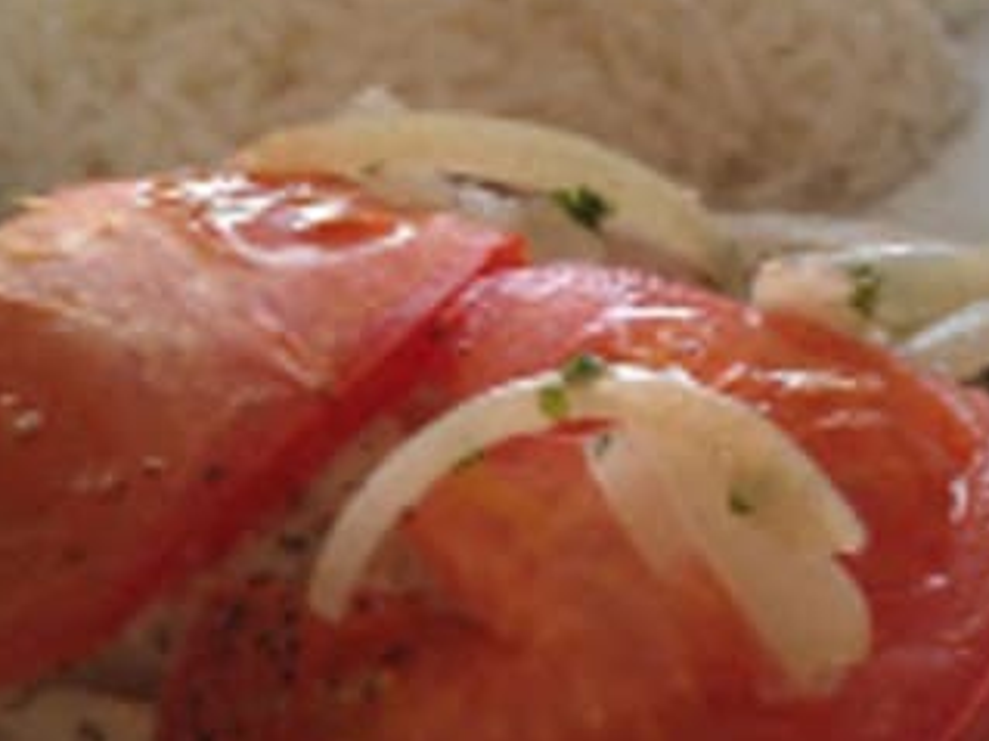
**Question:** Give me the depth of the surface at <503, 475>. Report lengths in centimeters.
**Answer:** The surface at <503, 475> sits about 26.0 cm away.

**Question:** in the picture how much farther away the mound of white rice at <416, 1> is than the red tomato slice at <609, 711>
Report lengths in centimeters.
**Answer:** 12.4 cm more distance.

**Question:** How much distance separates the camera from the white onion slice at <658, 500>? Report lengths in centimeters.
**Answer:** 25.2 cm or so.

